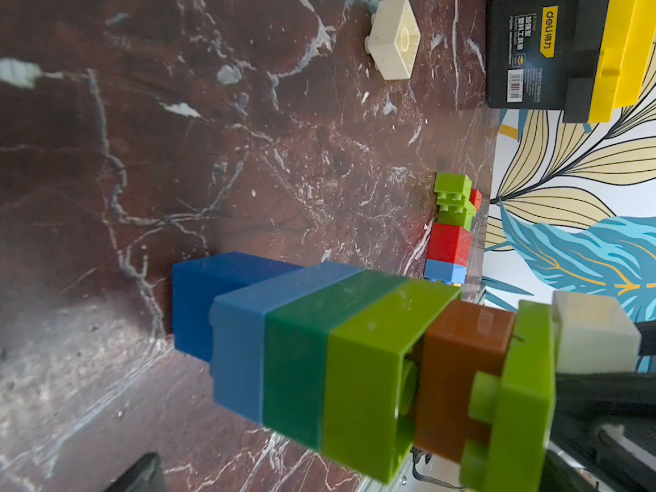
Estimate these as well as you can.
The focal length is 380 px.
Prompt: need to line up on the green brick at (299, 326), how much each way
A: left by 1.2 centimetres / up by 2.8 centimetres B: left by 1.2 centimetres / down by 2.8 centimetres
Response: A

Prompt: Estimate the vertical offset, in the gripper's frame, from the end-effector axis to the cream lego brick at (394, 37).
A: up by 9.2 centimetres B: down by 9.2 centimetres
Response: A

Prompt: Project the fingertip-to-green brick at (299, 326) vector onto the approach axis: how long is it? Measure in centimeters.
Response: 1.6 centimetres

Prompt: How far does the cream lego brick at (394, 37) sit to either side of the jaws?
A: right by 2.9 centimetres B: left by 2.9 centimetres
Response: A

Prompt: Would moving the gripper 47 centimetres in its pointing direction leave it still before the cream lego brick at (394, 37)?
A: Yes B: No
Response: B

